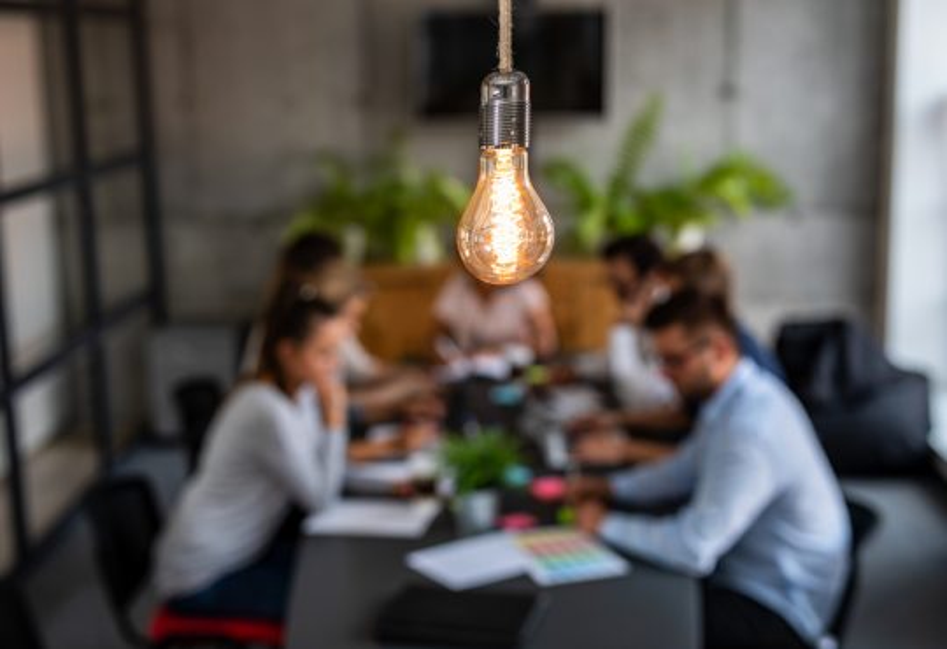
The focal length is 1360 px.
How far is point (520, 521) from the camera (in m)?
4.238
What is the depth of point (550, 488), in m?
4.562
